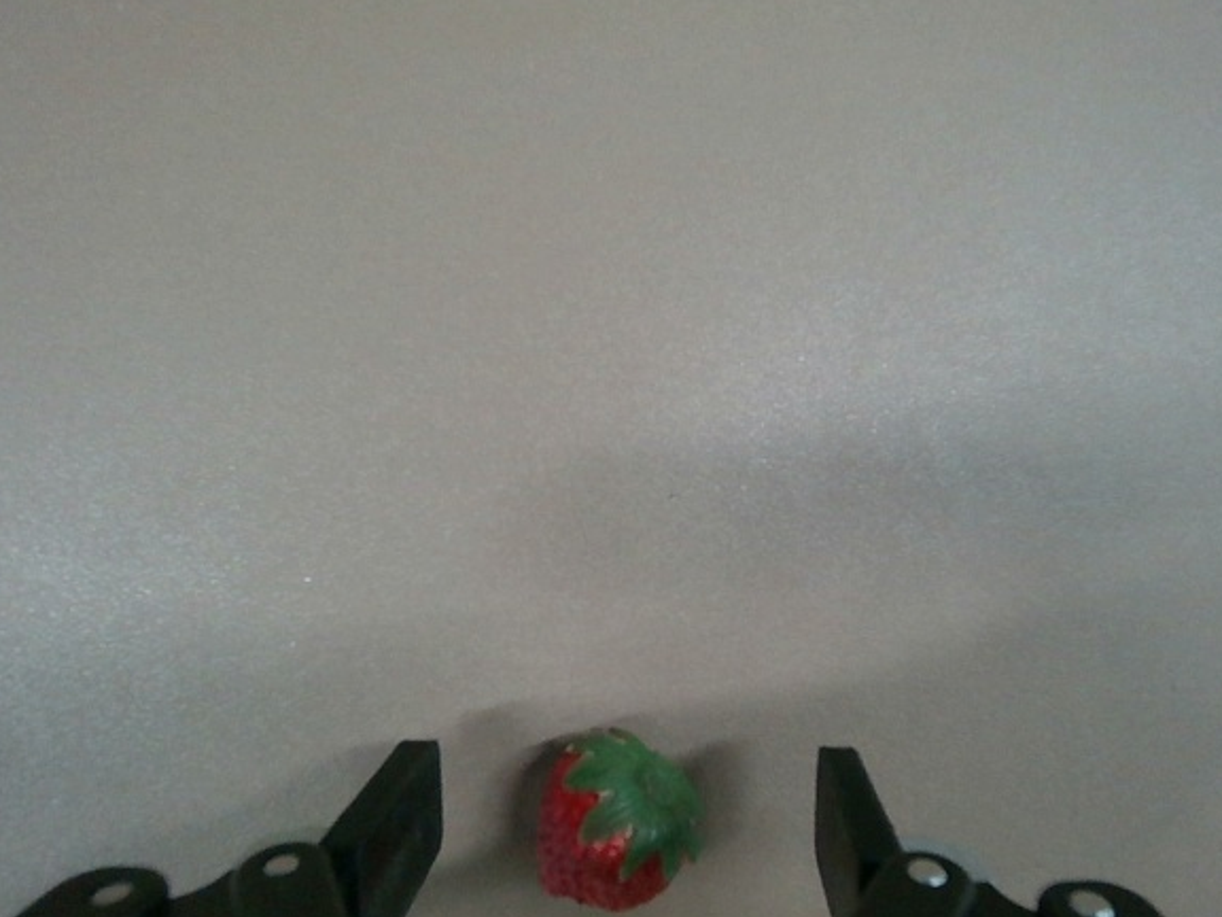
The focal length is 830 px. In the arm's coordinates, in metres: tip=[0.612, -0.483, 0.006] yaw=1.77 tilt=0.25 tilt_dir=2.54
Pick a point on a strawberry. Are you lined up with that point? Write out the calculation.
Strawberry: pixel (612, 820)
Spot straight below the gripper: (627, 808)
Gap right in the picture ≈ -0.005 m
Gap up in the picture ≈ 0.003 m
Picture right, in the arm's axes = (cos(yaw), sin(yaw)) = (cos(1.77), sin(1.77)) = (-0.198, 0.980)
Picture up, in the arm's axes = (-sin(yaw), cos(yaw)) = (-0.980, -0.198)
Move = gap right × picture right + gap up × picture up = -0.005 × (-0.198, 0.980) + 0.003 × (-0.980, -0.198) = (-0.002, -0.005) m
New position = tip + move = (0.612, -0.483) + (-0.002, -0.005) = (0.610, -0.488) m
Distance to move = √((-0.002)² + (-0.005)²) = 0.005 m
Lined up (within 0.02 m)? 0.005 < 0.02, so yes
